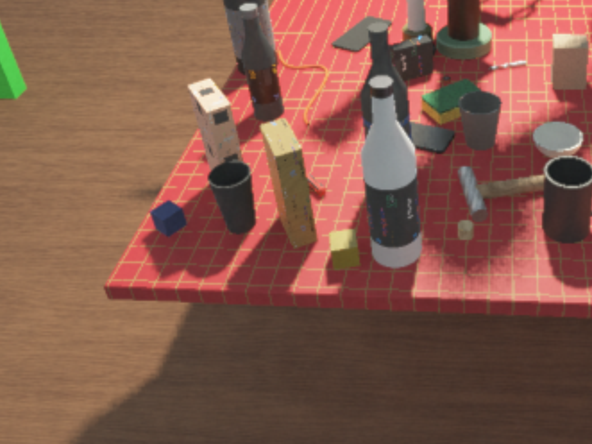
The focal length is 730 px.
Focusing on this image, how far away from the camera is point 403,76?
1.470 metres

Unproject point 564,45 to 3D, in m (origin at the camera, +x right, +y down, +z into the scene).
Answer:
(0.509, -0.331, 1.318)

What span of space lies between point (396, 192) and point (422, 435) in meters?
0.866

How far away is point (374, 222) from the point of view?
1064mm

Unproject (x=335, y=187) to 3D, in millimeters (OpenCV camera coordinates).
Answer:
(67, -59, 1264)

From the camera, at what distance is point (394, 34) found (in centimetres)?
163.3

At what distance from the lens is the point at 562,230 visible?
1.064m

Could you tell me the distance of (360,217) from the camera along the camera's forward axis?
3.931 feet

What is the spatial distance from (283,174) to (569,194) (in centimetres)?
41.3

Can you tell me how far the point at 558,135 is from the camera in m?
1.252

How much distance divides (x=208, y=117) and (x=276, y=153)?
0.486ft

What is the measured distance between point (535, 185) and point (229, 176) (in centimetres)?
49.1

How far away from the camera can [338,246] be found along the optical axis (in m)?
1.102

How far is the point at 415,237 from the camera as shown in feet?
3.549

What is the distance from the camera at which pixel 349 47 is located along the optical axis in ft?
5.250

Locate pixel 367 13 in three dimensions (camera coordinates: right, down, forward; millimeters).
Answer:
(166, -501, 1731)
